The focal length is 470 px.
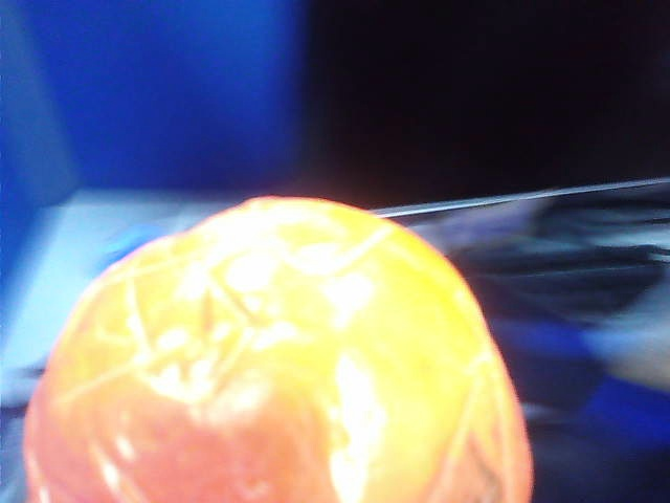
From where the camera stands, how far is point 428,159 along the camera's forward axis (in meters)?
0.340

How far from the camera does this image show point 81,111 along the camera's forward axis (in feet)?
1.564

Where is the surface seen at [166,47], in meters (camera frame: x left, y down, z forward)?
(0.165, -0.191, 0.445)

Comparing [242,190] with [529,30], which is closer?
[529,30]

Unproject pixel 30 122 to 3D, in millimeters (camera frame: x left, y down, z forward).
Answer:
(309, -129, 471)

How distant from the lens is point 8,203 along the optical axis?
46.1 cm

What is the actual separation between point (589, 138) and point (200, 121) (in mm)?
374

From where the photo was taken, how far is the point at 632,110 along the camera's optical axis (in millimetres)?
362

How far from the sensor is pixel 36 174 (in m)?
0.510

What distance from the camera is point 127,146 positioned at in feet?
1.687

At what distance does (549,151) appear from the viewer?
36.8 centimetres

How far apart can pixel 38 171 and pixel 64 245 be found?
0.087 meters

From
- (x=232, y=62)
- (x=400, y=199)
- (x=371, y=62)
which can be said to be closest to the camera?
(x=371, y=62)

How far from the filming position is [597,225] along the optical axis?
0.523 meters

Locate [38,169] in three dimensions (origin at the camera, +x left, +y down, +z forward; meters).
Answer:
(0.325, -0.089, 0.508)

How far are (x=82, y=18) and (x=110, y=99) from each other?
0.078 m

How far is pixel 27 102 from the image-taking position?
0.458m

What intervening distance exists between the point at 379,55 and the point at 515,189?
0.585ft

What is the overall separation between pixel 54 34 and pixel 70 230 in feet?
0.650

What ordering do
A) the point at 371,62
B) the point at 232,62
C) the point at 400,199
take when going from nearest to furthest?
the point at 371,62 → the point at 400,199 → the point at 232,62

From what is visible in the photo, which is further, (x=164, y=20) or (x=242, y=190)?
(x=242, y=190)

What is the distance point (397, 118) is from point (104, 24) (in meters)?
0.293
